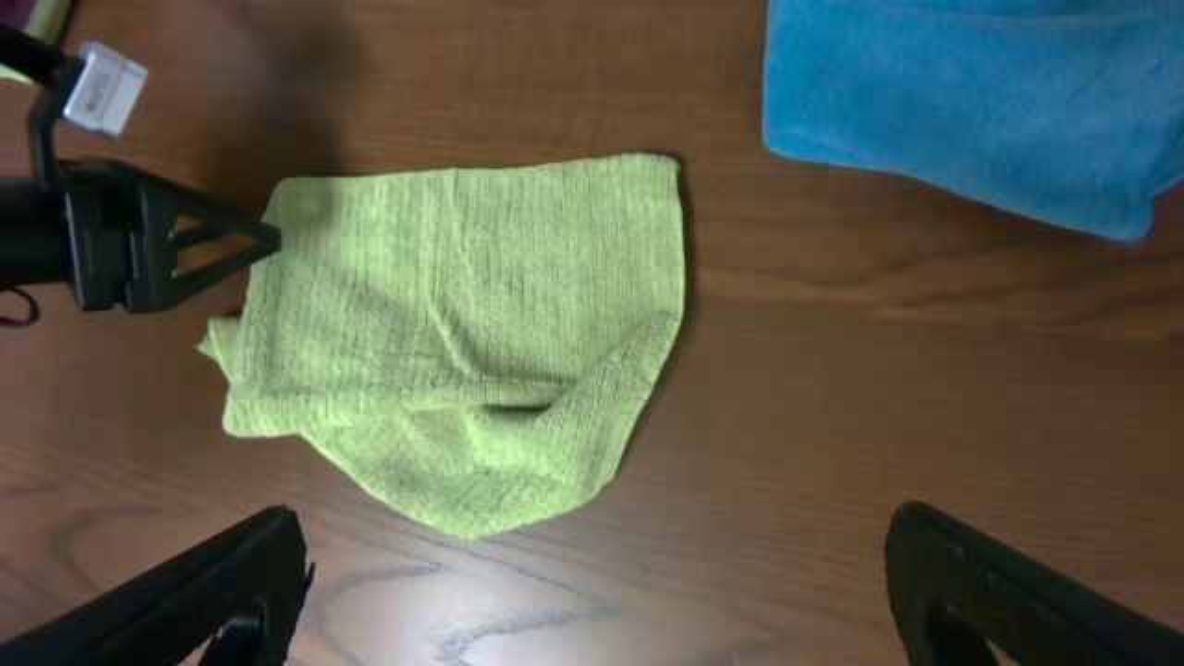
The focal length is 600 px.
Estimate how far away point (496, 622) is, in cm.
35.0
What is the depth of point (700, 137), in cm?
36.6
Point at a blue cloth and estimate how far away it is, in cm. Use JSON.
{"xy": [1001, 98], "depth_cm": 28.0}
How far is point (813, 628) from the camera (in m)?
0.315
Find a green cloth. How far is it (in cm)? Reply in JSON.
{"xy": [450, 339], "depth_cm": 37.3}
